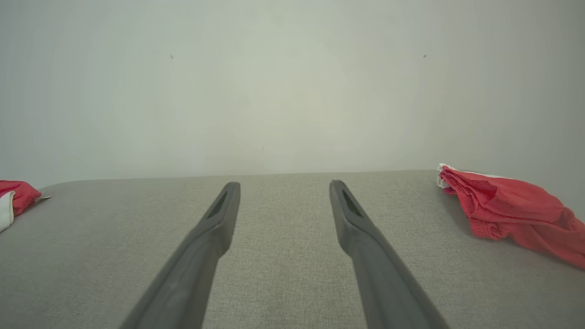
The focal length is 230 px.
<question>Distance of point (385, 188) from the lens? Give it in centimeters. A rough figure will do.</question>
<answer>~38 cm</answer>
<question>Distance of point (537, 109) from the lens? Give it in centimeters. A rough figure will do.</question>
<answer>~49 cm</answer>
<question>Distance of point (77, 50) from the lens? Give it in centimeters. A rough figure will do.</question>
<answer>~54 cm</answer>
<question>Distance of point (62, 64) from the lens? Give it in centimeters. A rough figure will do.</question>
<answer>~55 cm</answer>
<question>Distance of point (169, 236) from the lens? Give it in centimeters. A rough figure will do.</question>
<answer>~30 cm</answer>
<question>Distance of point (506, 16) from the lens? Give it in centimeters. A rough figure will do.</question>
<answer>~42 cm</answer>
